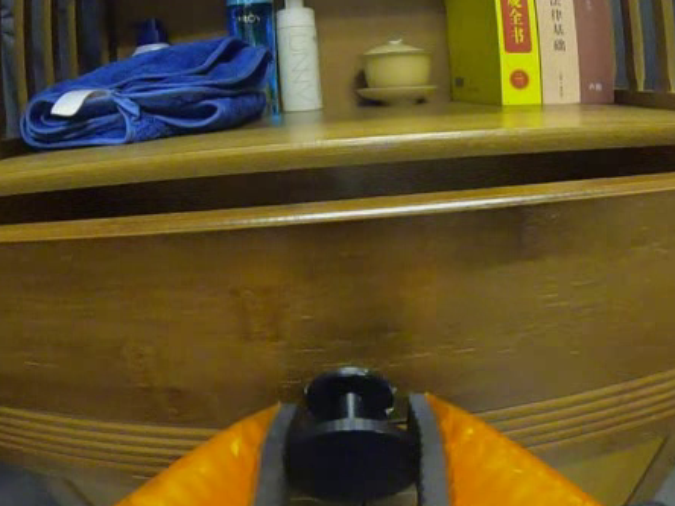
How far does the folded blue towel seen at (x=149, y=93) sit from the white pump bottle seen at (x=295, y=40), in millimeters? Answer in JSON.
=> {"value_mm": 285}
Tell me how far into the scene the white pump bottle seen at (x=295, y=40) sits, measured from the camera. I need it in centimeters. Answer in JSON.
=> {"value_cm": 57.1}
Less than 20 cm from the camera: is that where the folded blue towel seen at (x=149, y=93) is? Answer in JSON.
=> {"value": false}
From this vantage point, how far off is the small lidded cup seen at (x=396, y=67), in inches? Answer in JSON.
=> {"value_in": 21.5}
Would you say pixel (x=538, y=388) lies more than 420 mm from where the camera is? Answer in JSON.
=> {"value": false}
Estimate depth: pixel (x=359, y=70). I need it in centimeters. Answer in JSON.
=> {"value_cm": 62.7}
